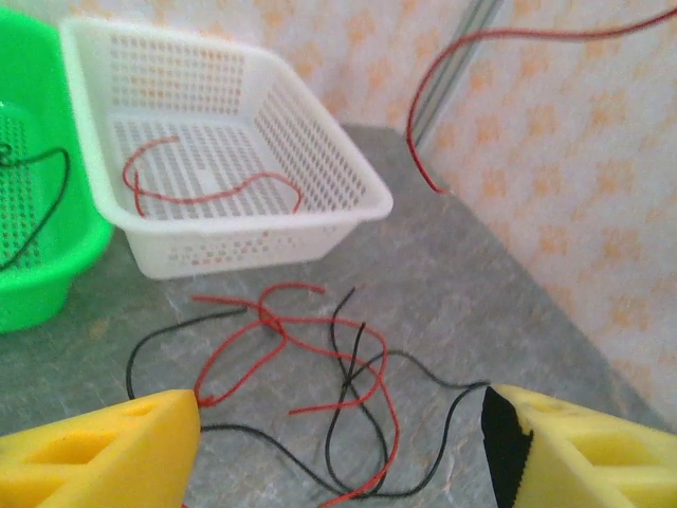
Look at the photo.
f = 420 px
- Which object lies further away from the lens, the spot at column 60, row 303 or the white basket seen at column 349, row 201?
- The white basket seen at column 349, row 201.
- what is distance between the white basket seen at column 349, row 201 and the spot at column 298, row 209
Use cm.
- Around 8.3 cm.
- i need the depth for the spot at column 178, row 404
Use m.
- Around 0.084 m.
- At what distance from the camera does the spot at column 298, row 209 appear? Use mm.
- Around 509 mm.
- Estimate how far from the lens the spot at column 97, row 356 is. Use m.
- Around 0.313 m.
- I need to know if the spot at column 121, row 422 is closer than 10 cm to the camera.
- Yes.
